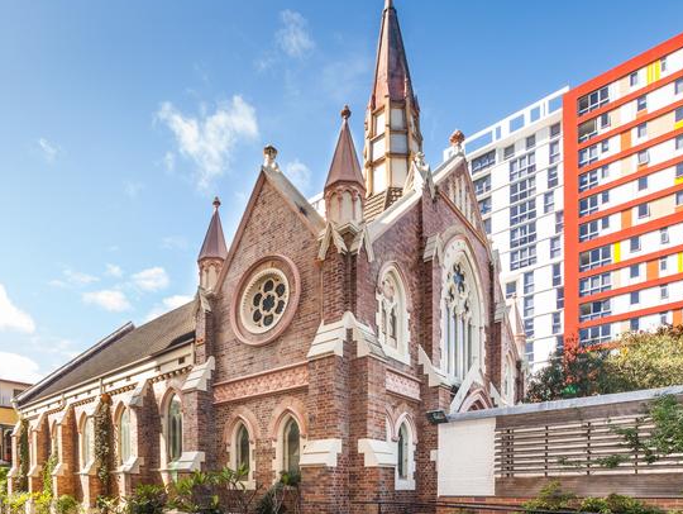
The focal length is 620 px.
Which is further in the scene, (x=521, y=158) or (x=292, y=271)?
(x=521, y=158)

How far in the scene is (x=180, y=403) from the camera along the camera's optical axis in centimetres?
2180

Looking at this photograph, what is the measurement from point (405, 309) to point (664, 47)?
147ft

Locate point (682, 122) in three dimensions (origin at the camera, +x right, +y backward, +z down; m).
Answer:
(26.80, -49.16, -10.60)

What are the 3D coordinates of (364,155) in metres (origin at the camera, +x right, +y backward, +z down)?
(0.96, -25.63, -4.22)

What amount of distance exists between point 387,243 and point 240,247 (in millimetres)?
4850

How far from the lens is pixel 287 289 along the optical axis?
695 inches

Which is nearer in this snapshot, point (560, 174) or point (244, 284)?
point (244, 284)

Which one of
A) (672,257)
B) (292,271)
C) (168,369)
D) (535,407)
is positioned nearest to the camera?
(535,407)

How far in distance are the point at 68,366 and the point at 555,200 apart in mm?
48488

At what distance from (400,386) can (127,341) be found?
21445mm

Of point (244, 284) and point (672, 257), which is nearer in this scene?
point (244, 284)

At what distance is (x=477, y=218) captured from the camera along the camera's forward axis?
79.4ft

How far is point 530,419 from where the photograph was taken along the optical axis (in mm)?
12927

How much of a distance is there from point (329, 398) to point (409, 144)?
12.8 m

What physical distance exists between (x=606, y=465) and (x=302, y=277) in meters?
8.83

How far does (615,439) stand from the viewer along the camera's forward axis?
1168cm

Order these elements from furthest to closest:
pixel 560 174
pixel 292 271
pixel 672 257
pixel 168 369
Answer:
pixel 560 174 > pixel 672 257 > pixel 168 369 > pixel 292 271

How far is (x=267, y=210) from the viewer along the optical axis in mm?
18867

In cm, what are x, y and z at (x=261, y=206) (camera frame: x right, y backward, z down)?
(-249, -1913, -155)

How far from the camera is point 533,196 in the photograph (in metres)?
66.3

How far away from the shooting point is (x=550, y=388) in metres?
28.4

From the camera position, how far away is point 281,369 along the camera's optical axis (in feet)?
55.8
